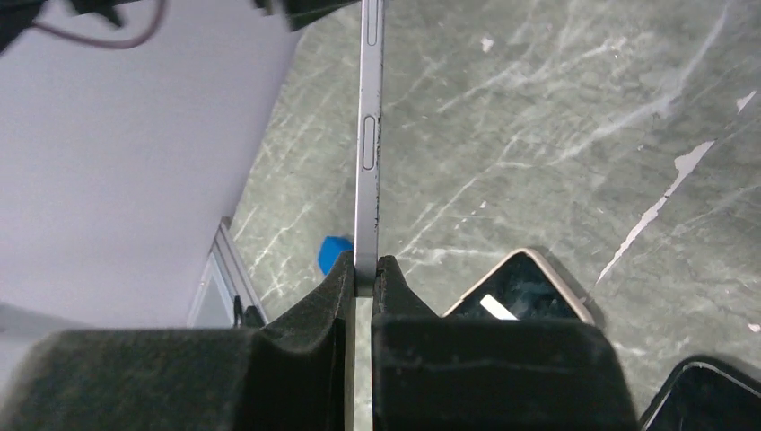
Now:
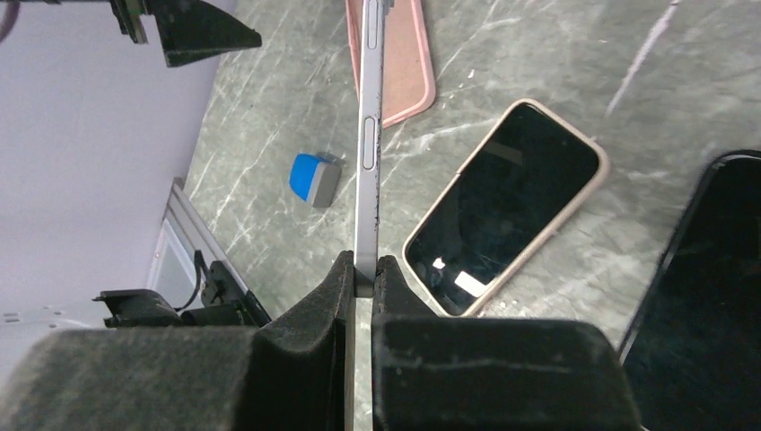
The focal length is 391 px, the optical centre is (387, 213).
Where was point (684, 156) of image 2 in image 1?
[661, 342]
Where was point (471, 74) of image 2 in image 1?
[483, 204]
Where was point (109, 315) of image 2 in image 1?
hidden
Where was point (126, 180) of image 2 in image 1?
[181, 219]
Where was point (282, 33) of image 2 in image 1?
[323, 113]
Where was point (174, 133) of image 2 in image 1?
[224, 180]
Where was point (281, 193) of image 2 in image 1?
[311, 261]
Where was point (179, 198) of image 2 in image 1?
[225, 237]
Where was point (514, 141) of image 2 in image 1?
[512, 285]
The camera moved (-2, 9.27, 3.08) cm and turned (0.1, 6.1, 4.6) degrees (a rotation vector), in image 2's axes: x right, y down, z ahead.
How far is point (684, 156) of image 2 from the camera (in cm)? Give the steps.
Same point in image 1: (661, 342)
Lens distortion: small
Without the rotation = (661, 342) rotated by (-0.1, -6.1, -4.6) degrees = (612, 315)
Shift in y = 315 - 156 = 159 px
Pixels from centre = 315 - 213 = 102 px
Depth = (focal length * move down - pixels from centre * move ahead) / shift = (391 * 9.27 - 102 * 3.08) / 159 = (3624.57 - 314.16) / 159 = 3310.41 / 159 = 20.8 cm
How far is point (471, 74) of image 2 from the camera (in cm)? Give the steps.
Same point in image 1: (483, 204)
Lens distortion: small
Without the rotation = (483, 204) rotated by (-0.1, -6.1, -4.6) degrees = (439, 199)
Shift in y = 199 - 74 = 125 px
Pixels from centre = 199 - 213 = -14 px
Depth = (focal length * move down - pixels from centre * move ahead) / shift = (391 * 9.27 - (-14) * 3.08) / 125 = (3624.57 - (-43.12)) / 125 = 3667.69 / 125 = 29.3 cm
